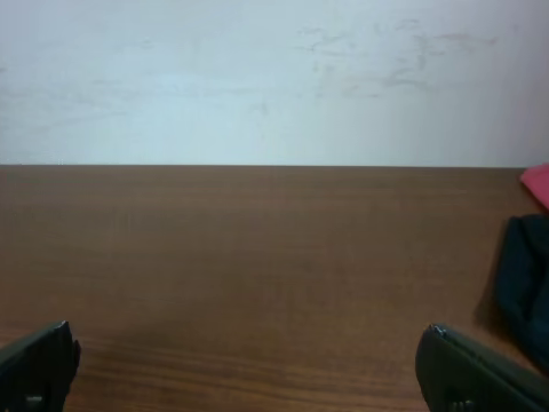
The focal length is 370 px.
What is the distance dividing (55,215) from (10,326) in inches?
8.43

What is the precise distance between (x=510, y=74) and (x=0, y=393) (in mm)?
657

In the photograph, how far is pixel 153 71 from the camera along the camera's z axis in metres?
0.576

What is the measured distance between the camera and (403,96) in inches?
22.56

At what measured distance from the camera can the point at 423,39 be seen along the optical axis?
0.534 m

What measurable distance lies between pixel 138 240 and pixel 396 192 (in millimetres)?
357

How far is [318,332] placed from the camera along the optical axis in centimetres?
31.9

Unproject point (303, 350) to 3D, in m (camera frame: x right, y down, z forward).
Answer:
(0.023, 0.117, 0.302)

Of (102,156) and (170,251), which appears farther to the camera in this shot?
(102,156)

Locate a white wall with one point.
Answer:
(228, 80)

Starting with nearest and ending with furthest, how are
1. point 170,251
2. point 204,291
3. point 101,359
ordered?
1. point 101,359
2. point 204,291
3. point 170,251

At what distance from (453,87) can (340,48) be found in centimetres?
17.6

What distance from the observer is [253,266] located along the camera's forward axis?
400mm

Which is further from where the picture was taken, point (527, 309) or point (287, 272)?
point (287, 272)

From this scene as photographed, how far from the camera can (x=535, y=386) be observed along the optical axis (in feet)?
0.213

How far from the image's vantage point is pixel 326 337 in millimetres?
315

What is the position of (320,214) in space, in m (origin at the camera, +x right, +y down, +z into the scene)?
(0.060, 0.011, 0.493)

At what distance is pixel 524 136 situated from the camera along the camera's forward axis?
1.933ft
